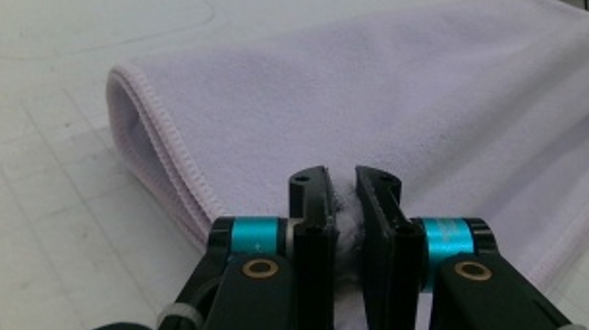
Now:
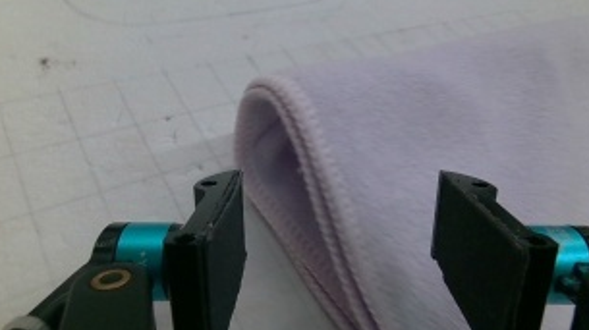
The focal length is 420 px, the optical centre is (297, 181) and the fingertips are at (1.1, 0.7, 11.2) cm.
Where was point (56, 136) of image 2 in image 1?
out of view
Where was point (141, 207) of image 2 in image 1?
[43, 190]
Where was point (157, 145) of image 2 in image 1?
[57, 145]
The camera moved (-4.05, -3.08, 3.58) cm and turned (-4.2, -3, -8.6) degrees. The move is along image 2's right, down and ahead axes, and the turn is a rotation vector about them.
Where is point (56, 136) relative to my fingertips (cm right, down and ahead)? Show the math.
Match in image 1: out of view, so can't triangulate
Estimated depth ~ 13.8 cm
Right of the camera = (x - centre x) * depth / focal length = (56 - 297) * 13.8 / 420 = -7.9 cm
Down from the camera = (y - centre y) * depth / focal length = (136 - 181) * 13.8 / 420 = -1.5 cm
From the fingertips = (right, down, depth) - fingertips = (-7.9, -1.5, 13.8) - (1.1, 0.7, 11.2) = (-9.0, -2.2, 2.6) cm
If I closed now, would that point be between the fingertips? no
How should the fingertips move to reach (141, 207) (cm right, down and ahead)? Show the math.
Match in image 1: (43, 190)
Lens distortion: small
With the camera's turn undone = (43, 190) rotated by (4.2, 3, 8.6) degrees = (75, 124)
Shift in y = 124 - 207 = -83 px
Pixels from centre = 124 - 181 = -57 px
Depth = (focal length * move down - pixels from centre * move ahead) / shift = (420 * (-3.08) - (-57) * 3.58) / (-83) = (-1293.6 - (-204.06)) / (-83) = -1089.54 / (-83) = 13.1 cm
Right of the camera = (x - centre x) * depth / focal length = (141 - 297) * 13.1 / 420 = -4.9 cm
Down from the camera = (y - centre y) * depth / focal length = (207 - 181) * 13.1 / 420 = 0.8 cm
From the fingertips = (right, down, depth) - fingertips = (-4.9, 0.8, 13.1) - (1.1, 0.7, 11.2) = (-6.0, 0.1, 1.9) cm
If I closed now, would that point be between the fingertips? no
